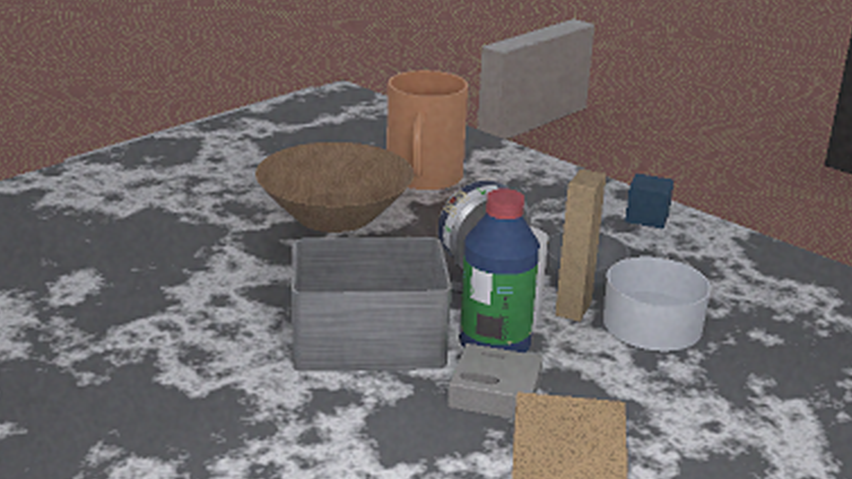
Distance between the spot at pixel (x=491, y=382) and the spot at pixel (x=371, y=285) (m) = 0.158
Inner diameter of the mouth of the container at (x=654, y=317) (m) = 0.085
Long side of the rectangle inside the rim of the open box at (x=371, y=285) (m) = 0.122
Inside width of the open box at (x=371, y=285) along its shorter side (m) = 0.089
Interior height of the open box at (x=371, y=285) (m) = 0.070
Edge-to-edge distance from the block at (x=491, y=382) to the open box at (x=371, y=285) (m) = 0.014
